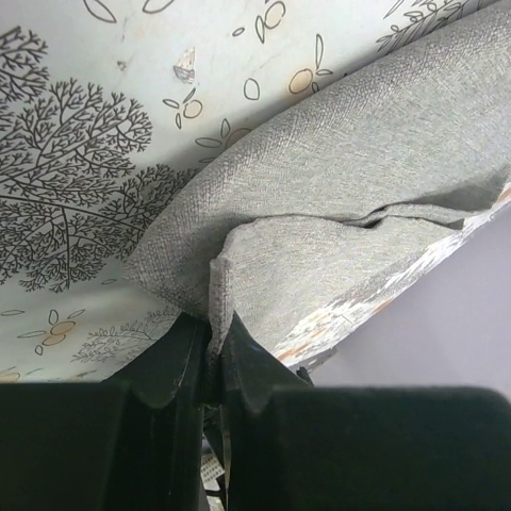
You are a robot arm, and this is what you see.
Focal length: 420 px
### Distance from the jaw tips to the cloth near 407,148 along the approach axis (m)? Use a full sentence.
The approach depth from the fingertips to the cloth near 407,148 is about 0.076 m.

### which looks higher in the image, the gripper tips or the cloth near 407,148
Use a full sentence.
The cloth near 407,148 is higher in the image.

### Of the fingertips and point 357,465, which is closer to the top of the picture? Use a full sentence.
The fingertips are nearer the top of the picture than point 357,465.

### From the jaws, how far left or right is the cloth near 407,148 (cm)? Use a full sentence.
The arm's lateral step to align the jaws with the cloth near 407,148 is 8.7 cm to the right.

